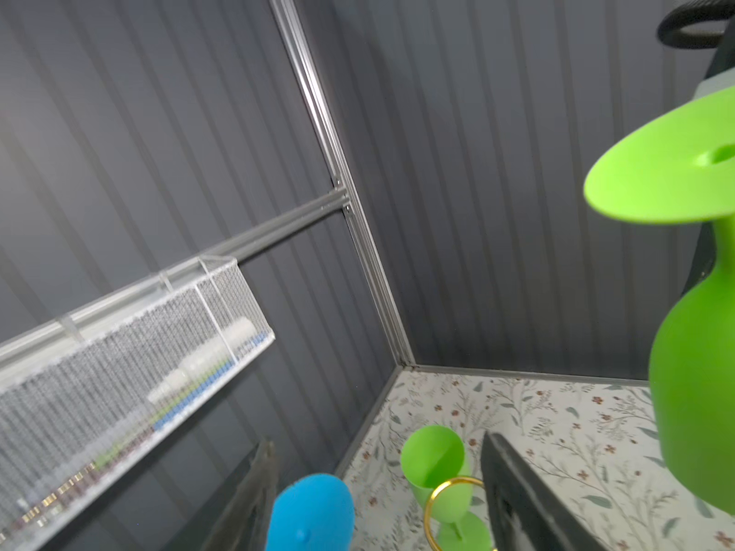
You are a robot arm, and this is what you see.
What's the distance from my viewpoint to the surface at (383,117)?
24.7 in

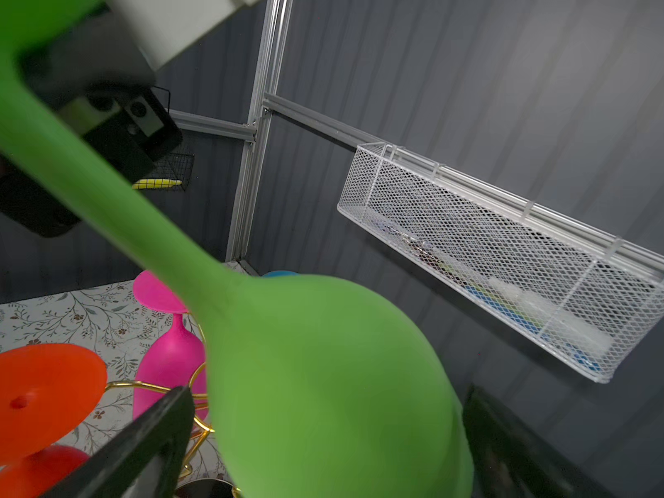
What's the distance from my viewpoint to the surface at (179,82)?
24.3 in

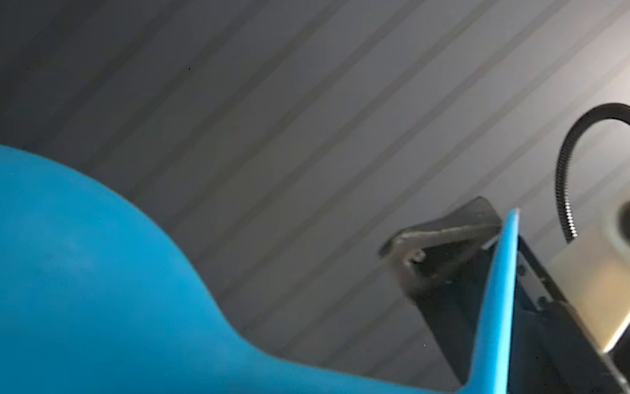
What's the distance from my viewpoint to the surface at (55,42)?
27.1 in

